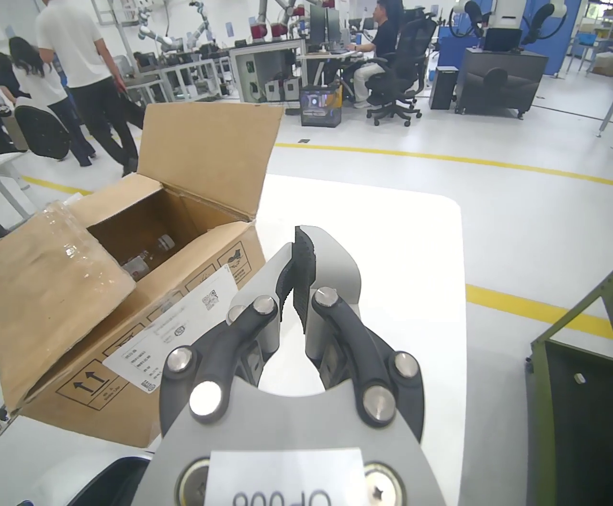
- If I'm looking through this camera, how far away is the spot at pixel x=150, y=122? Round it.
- 0.4 m
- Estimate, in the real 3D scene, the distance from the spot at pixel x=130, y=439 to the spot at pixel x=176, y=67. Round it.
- 5.4 m
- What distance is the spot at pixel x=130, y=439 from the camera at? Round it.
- 0.2 m
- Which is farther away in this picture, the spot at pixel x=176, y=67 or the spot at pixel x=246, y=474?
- the spot at pixel x=176, y=67
